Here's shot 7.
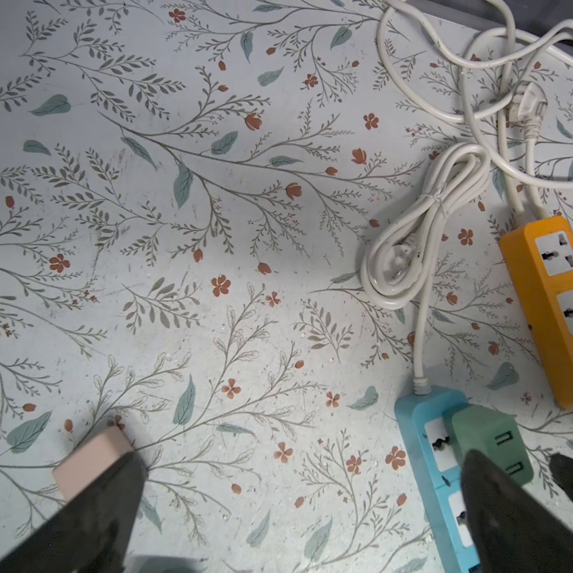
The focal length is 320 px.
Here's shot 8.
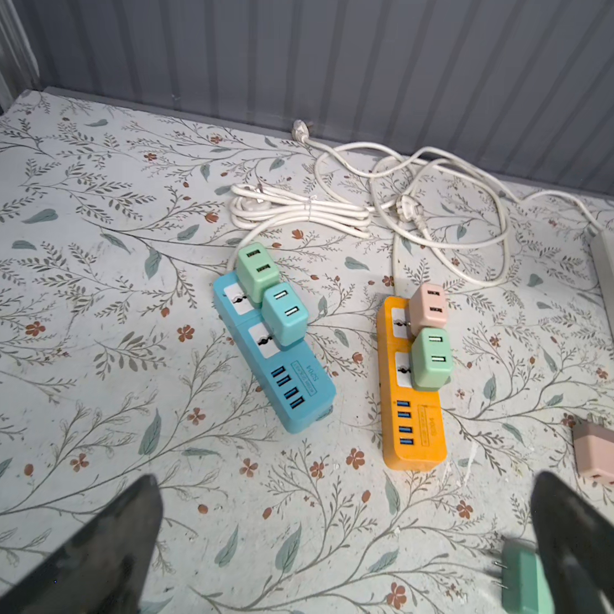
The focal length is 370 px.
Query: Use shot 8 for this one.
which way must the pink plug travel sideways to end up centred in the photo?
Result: Left
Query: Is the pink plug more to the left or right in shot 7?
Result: Left
